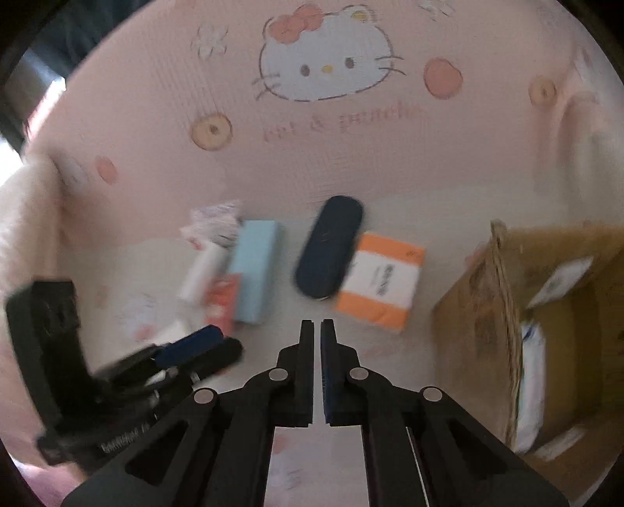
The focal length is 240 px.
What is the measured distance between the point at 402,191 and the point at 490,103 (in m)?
0.222

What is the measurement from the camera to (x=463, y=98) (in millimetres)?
238

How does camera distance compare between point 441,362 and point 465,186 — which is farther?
point 465,186

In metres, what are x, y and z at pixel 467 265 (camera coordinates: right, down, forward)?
(0.217, 0.002, 0.290)

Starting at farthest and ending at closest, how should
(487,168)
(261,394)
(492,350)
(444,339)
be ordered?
(487,168) > (444,339) > (492,350) > (261,394)

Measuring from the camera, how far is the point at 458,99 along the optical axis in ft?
0.792

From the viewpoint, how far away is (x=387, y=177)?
1.119ft

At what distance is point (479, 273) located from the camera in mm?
130

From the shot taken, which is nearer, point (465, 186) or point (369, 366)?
point (369, 366)

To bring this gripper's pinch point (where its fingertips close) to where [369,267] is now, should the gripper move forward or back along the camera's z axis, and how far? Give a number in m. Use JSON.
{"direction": "forward", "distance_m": 0.143}

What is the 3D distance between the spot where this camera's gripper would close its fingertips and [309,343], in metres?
0.030

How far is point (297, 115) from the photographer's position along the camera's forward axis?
0.938ft

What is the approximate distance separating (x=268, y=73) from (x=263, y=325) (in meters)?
0.342

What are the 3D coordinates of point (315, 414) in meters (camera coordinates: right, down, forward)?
(0.002, 0.189, 0.258)

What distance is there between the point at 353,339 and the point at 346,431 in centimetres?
12.2

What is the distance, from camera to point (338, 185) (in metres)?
0.355

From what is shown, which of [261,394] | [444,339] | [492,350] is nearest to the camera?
[261,394]

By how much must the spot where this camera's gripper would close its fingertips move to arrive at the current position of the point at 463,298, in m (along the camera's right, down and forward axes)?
(0.117, -0.008, 0.033)

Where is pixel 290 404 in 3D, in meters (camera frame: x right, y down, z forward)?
(-0.008, 0.046, 0.069)

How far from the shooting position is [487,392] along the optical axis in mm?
102

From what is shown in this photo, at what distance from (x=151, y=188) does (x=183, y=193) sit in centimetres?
7.4

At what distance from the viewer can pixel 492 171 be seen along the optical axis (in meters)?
0.302

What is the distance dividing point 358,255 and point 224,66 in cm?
31.0

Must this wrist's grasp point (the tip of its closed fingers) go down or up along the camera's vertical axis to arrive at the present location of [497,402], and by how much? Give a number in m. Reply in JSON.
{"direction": "down", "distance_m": 0.041}

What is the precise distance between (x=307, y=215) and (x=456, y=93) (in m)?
0.307

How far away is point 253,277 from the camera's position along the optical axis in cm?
31.6
